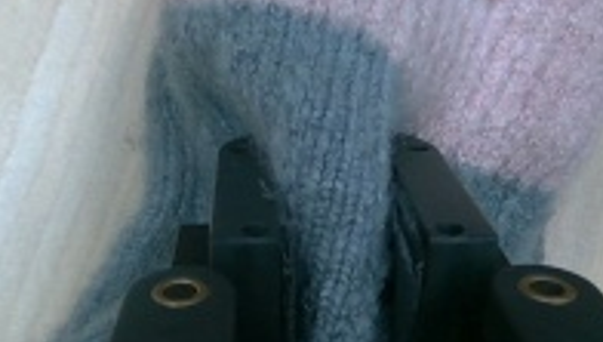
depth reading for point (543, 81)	13 centimetres
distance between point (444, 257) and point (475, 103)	5 centimetres
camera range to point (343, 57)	10 centimetres
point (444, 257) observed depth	8 centimetres
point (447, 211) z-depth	9 centimetres
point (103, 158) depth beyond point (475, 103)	3 centimetres
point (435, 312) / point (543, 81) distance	6 centimetres
